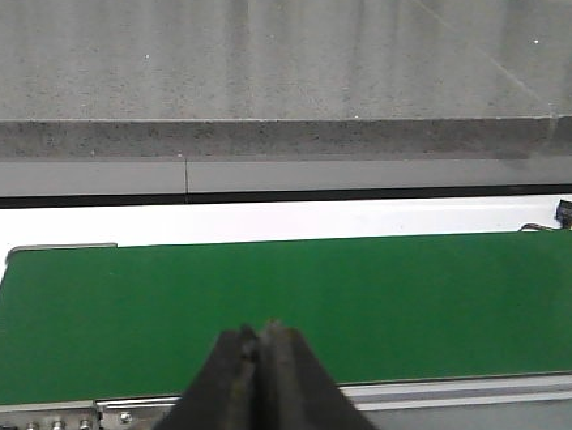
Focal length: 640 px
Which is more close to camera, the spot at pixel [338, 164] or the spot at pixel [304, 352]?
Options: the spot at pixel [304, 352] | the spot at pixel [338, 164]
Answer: the spot at pixel [304, 352]
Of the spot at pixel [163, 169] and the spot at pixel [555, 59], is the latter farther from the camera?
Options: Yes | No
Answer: Yes
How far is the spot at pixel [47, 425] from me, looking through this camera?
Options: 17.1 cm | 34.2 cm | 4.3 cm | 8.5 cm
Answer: 34.2 cm
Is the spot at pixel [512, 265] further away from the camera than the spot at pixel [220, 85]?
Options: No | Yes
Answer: No
